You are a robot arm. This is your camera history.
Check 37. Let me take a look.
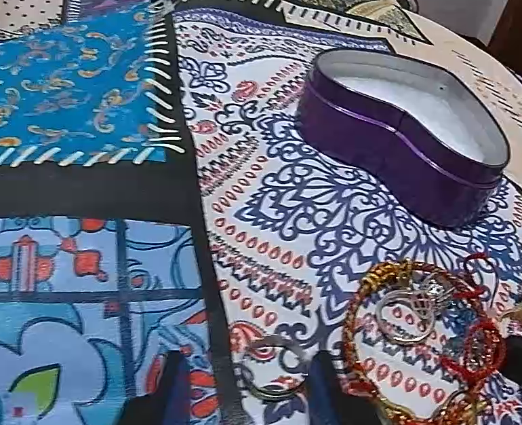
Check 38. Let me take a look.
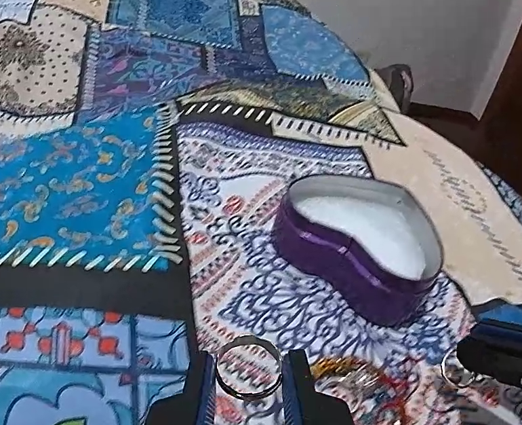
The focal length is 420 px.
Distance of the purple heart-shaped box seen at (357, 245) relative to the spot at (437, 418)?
approx 9.8 cm
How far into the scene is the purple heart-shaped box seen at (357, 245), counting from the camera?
Roughly 21.3 cm from the viewpoint.
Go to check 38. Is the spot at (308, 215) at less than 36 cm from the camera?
Yes.
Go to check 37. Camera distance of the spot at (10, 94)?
Close to 19.6 cm.
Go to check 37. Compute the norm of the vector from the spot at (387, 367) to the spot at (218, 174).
About 10.5 cm, straight-line.
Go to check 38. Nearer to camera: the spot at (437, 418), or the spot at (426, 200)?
Closer: the spot at (437, 418)
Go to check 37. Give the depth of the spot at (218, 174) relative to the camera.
Maybe 18.0 cm.
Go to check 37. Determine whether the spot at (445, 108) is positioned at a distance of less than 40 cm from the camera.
Yes.
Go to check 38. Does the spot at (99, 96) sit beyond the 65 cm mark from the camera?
No.
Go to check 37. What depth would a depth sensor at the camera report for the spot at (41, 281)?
The camera is 11.8 cm from the spot at (41, 281).
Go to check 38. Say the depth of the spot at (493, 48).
It's roughly 190.7 cm from the lens.
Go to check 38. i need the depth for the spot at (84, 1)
I'd estimate 65.6 cm.
